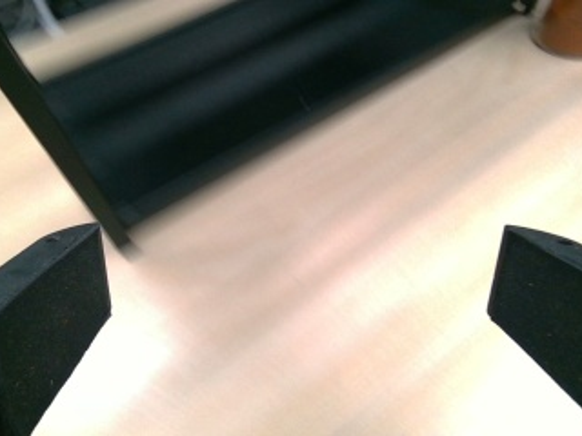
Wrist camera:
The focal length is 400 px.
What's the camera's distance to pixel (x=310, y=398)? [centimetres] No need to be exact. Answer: Roughly 19 cm
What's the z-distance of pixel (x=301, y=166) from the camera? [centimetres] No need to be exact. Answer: Roughly 29 cm
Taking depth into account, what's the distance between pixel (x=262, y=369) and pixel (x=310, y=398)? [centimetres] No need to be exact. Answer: Roughly 3 cm
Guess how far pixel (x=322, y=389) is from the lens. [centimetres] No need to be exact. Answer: Roughly 20 cm
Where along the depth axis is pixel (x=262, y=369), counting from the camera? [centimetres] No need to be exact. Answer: Roughly 20 cm
